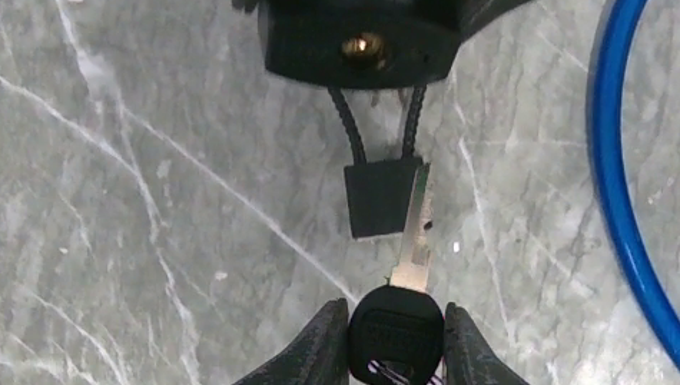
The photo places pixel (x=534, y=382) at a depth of 26.3 cm.
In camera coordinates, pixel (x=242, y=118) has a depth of 28.7 cm.
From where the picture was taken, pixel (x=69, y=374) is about 30.6 cm away.
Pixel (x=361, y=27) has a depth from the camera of 14.1 cm.
